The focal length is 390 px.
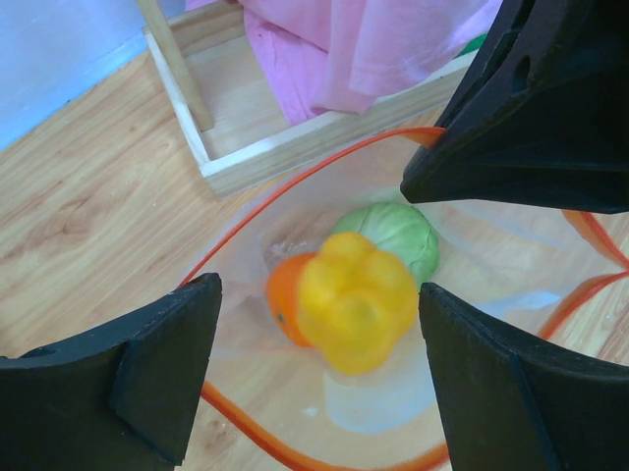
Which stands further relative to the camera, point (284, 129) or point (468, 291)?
point (284, 129)

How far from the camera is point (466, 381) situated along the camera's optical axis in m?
0.100

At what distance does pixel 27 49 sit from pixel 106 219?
22.1 centimetres

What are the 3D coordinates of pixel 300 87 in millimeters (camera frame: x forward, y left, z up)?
(468, 25, 185)

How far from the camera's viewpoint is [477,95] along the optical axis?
11.7 centimetres

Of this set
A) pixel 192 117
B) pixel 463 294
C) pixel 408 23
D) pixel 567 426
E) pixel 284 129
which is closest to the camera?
pixel 567 426

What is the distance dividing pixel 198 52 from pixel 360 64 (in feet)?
1.121

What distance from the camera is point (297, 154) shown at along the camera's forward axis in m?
0.413

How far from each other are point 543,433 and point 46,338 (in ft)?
1.451

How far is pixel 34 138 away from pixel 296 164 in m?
0.330

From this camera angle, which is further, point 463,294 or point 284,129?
point 284,129

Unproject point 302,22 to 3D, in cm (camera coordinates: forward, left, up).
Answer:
(42.7, 2.1, 24.4)

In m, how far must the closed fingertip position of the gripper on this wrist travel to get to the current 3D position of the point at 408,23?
0.161

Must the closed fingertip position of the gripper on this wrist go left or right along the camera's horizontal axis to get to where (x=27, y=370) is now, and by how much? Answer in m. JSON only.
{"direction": "left", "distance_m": 0.040}

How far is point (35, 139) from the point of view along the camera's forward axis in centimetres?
46.7

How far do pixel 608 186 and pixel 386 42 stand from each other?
15.1 centimetres

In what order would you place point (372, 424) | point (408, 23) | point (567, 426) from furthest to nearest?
point (372, 424) > point (408, 23) > point (567, 426)

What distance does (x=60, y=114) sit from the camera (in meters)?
0.480

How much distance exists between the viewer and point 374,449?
326mm

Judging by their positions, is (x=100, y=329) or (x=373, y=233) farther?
(x=373, y=233)

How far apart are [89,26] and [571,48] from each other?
56.1cm

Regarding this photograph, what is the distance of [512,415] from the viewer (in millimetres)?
76

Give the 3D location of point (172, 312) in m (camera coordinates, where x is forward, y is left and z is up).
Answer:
(0.103, 0.040, -0.020)

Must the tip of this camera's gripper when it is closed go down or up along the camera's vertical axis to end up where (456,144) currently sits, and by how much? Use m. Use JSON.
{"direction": "up", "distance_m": 0.049}

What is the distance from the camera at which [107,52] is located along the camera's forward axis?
0.503m

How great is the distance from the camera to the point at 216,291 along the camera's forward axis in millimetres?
146

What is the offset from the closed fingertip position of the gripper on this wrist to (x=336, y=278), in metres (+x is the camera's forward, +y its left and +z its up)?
(0.094, -0.011, -0.006)
